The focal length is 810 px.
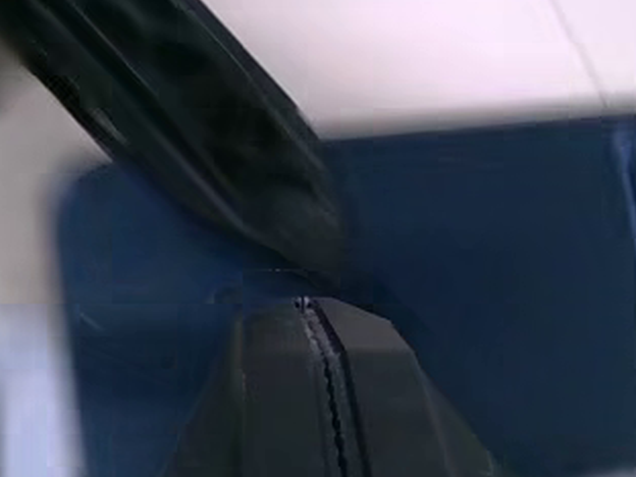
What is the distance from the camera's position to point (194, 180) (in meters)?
0.124

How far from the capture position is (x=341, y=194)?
4.87 inches

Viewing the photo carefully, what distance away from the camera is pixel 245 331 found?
80mm

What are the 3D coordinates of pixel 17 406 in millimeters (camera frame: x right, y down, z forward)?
(-78, 44, 201)

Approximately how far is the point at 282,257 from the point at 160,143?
26 mm

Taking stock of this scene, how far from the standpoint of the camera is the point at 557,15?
352mm

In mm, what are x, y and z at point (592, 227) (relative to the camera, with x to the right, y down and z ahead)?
(45, -2, 140)

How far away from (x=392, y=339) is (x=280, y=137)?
5.3 centimetres

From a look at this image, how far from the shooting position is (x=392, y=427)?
68mm

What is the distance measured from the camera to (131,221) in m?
0.126

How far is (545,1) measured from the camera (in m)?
0.355

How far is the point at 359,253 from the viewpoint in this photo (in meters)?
0.122

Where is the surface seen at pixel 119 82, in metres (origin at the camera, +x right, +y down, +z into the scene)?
(-0.031, -0.024, 0.123)

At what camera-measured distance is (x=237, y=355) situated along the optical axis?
75 mm
